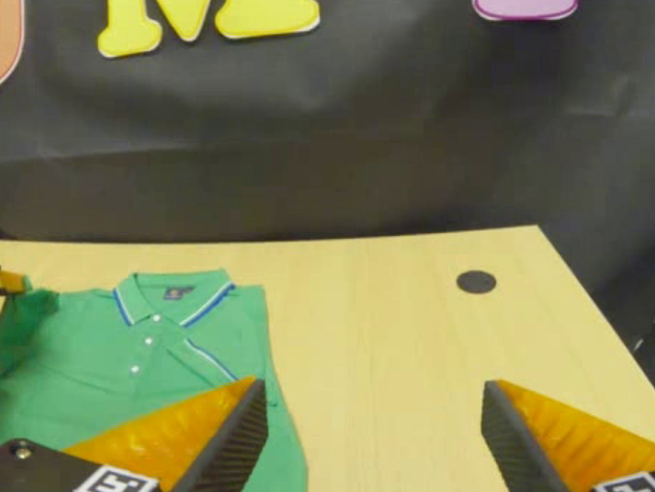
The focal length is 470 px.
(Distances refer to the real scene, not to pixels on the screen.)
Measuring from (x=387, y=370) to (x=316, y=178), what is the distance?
1.161 feet

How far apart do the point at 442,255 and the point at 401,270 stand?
0.072 metres

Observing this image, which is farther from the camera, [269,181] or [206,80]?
[269,181]

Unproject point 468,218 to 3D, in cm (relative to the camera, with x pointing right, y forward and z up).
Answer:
(22.8, 71.3, 4.8)

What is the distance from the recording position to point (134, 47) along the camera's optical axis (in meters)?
0.593

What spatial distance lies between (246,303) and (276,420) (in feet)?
0.702

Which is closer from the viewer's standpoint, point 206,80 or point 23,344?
point 23,344

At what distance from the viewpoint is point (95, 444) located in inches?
4.06

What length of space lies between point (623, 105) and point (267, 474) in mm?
732

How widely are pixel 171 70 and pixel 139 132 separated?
12.7 cm

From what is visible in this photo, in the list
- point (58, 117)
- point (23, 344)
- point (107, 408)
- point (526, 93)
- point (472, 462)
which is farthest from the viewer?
point (58, 117)

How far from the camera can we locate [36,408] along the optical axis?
1.412 ft

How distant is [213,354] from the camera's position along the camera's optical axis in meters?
0.517

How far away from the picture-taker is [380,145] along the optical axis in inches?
25.64

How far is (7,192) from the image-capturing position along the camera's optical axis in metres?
0.744

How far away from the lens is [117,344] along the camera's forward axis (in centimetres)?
53.5

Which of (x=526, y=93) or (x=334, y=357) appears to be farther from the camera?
(x=526, y=93)

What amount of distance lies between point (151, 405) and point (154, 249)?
1.230 ft

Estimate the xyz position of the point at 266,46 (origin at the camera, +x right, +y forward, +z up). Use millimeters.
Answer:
(-93, 582, 315)

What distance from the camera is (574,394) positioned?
1.299 feet

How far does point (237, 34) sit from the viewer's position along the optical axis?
576 millimetres

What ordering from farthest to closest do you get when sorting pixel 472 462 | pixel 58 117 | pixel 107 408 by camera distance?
pixel 58 117 → pixel 107 408 → pixel 472 462

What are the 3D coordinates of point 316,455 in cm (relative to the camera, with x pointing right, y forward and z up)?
(-1.6, 39.0, -22.7)
